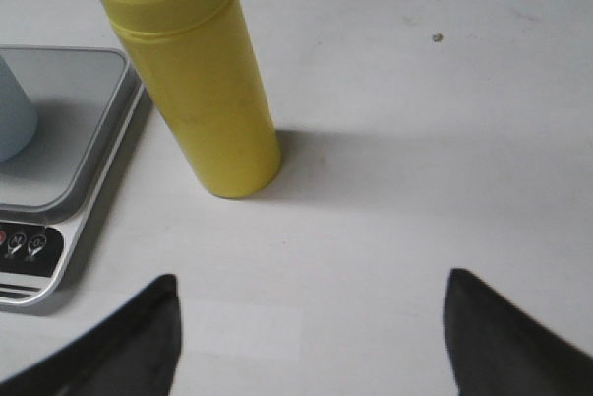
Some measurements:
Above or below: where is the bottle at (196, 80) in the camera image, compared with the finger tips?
above
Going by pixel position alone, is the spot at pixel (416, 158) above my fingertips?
yes
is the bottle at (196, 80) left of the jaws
yes
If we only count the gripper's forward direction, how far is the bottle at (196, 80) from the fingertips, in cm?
14.0 cm
